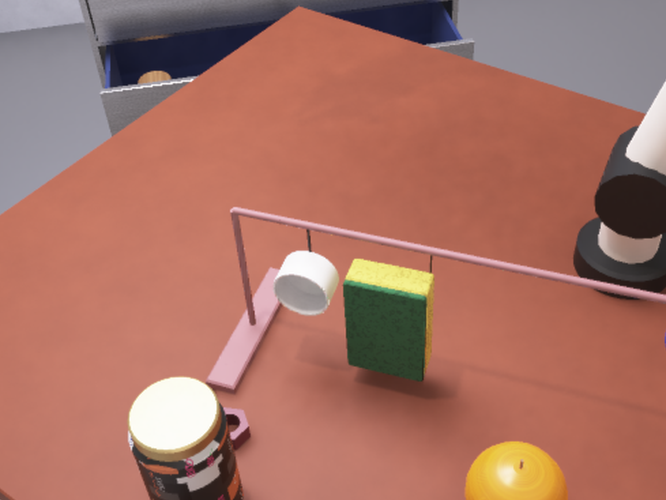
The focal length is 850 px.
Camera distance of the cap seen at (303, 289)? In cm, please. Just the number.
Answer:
78.6
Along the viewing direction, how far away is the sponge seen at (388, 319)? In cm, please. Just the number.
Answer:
73.0
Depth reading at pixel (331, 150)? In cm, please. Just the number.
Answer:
107.6
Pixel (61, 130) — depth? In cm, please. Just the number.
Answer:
245.1
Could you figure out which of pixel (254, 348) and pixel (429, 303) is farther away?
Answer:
pixel (254, 348)
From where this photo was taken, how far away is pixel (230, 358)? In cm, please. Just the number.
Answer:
82.4
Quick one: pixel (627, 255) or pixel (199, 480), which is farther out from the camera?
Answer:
pixel (627, 255)
